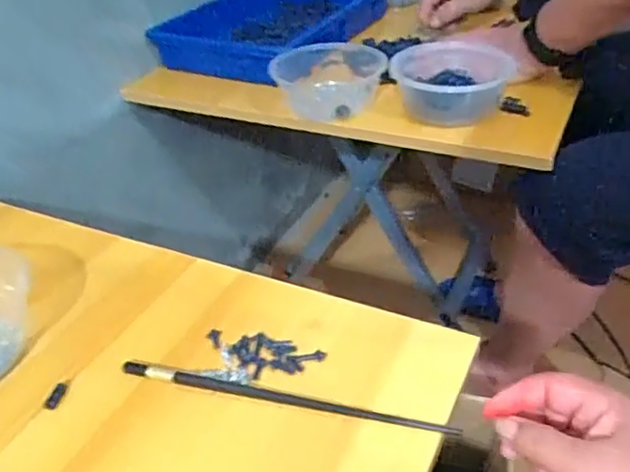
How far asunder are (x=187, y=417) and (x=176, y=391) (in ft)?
0.065

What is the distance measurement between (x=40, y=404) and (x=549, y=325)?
2.993 ft

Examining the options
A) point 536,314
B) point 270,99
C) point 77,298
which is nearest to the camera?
point 77,298

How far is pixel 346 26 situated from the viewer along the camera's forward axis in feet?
2.834

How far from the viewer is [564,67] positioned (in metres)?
0.729

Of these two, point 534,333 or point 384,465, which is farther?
point 534,333

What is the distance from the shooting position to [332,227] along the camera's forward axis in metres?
1.348

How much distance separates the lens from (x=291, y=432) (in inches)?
15.89

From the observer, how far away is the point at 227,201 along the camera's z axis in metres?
1.182

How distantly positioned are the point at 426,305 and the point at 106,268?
804 mm

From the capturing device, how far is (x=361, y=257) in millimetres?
1367

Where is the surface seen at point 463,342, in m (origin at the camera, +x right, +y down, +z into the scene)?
(0.106, 0.076, 0.440)

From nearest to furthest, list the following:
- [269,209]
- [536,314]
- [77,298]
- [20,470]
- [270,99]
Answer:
1. [20,470]
2. [77,298]
3. [270,99]
4. [536,314]
5. [269,209]

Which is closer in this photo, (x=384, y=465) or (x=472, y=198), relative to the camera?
(x=384, y=465)

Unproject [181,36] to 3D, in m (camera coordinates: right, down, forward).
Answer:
(-0.178, -0.268, 0.824)

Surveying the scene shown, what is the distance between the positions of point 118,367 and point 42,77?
638 mm

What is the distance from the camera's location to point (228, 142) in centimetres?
112.4

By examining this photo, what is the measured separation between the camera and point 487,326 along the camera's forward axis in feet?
3.695

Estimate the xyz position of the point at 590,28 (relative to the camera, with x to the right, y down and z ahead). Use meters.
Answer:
(0.293, -0.221, 0.656)

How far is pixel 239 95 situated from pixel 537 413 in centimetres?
54.2

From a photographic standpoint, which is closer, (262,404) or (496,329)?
(262,404)

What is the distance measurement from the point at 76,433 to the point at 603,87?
2.190 feet

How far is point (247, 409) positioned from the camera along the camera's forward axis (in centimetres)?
41.0
